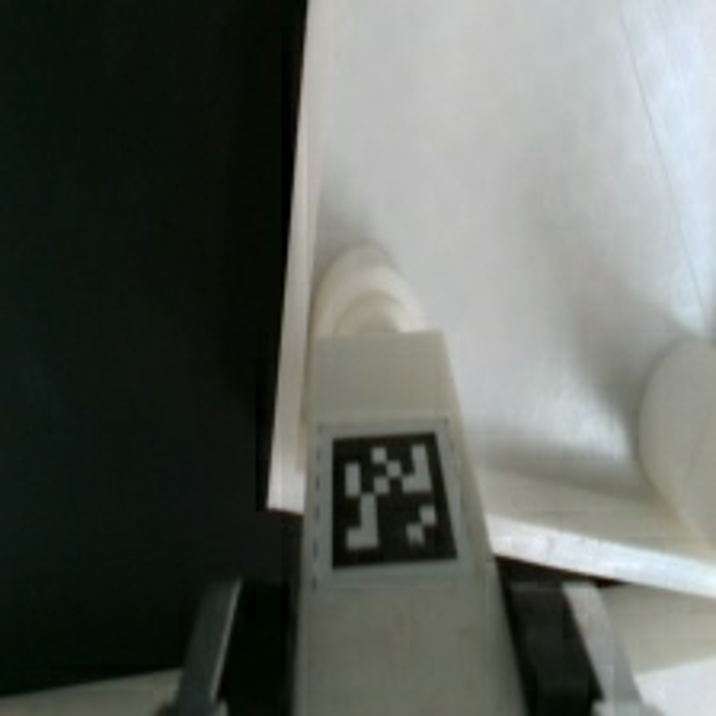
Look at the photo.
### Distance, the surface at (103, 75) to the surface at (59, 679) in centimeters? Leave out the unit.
11.3

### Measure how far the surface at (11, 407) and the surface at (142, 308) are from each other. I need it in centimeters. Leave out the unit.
4.5

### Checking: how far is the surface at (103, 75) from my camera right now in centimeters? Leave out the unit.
14.6

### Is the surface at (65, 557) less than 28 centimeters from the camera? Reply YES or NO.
YES

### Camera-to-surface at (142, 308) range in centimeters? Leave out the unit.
15.6

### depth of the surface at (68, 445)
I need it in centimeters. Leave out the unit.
16.0

